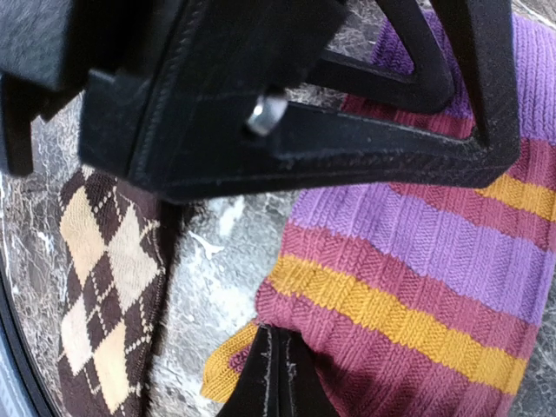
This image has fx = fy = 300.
Question: If I wanted my jaws lined up with the fabric at (413,287), how far would I slide sideways (mm)? A rough figure will do. Write numbers in words.
Answer: thirty-four millimetres to the right

Question: What distance separates the fabric at (413,287) from the camera (mm)? A rough figure will do. Write numbers in words.
Answer: sixty-six millimetres

